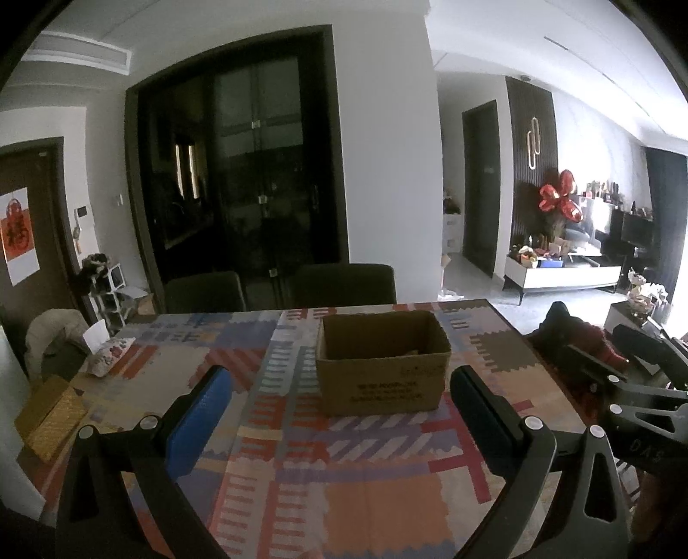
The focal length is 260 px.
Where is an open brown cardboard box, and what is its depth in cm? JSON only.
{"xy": [383, 361], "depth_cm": 41.2}
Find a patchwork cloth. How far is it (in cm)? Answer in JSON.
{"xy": [301, 495], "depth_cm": 32.7}
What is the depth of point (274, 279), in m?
1.798
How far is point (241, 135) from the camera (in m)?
1.378
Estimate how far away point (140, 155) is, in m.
1.387
